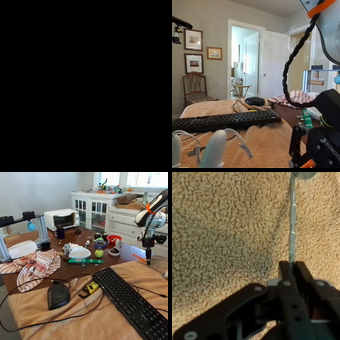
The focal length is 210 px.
I want to know how far the spatula at (292, 212) is from the camera. No need to be exact. Answer: 19 cm
how far is it the surface at (260, 209) to the spatula at (292, 212)
No need to be exact. Answer: 4 cm
Report the depth value at the surface at (196, 295). No need to be exact. Answer: 15 cm
